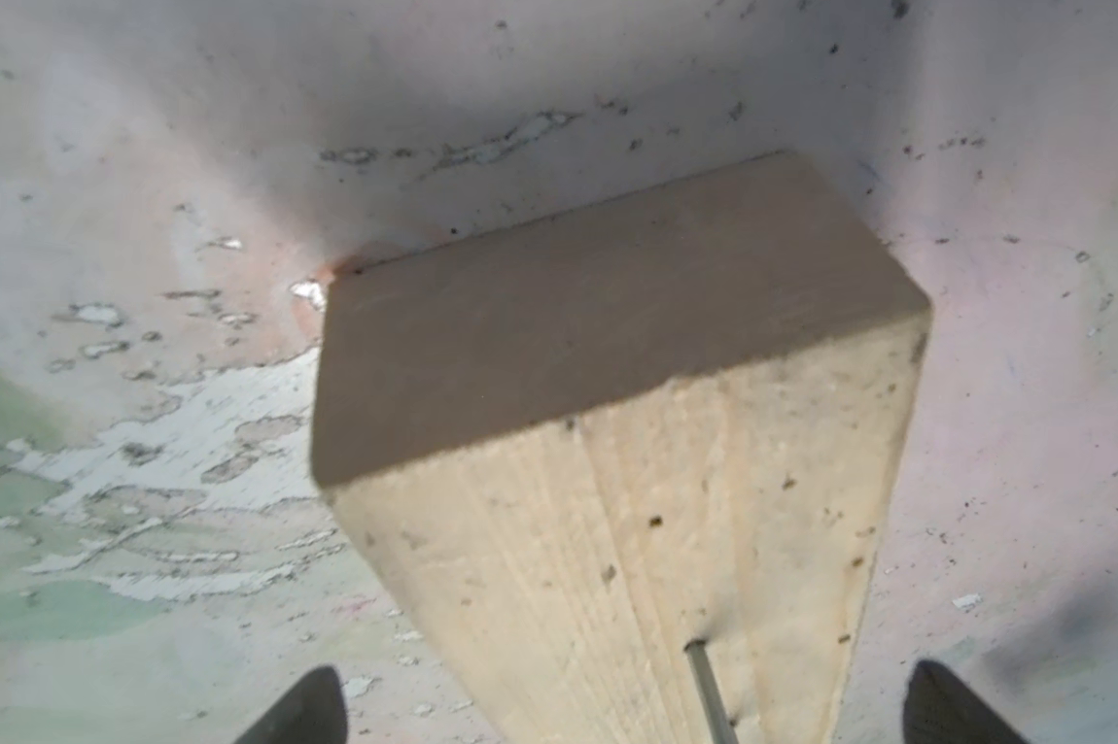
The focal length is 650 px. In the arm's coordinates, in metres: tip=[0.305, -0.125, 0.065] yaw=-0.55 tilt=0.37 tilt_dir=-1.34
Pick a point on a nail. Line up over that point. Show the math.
Nail: at (718, 731)
Where the gripper would land: (601, 588)
Error right in the picture ≈ 0.020 m
Error up in the picture ≈ -0.042 m
Picture right, in the arm's axes = (cos(yaw), sin(yaw)) = (cos(-0.55), sin(-0.55)) = (0.853, -0.523)
Picture up, in the arm's axes = (-sin(yaw), cos(yaw)) = (0.523, 0.853)
Move = error right · picture right + error up · picture up = 0.020 · (0.853, -0.523) + (-0.042) · (0.523, 0.853) = (-0.005, -0.046) m
Goal = tip + move = (0.305, -0.125) + (-0.005, -0.046) = (0.300, -0.171) m
Length of the move = √((-0.005)² + (-0.046)²) = 0.046 m
Lined up before the move (within 0.02 m)? 0.046 ≥ 0.02, so no
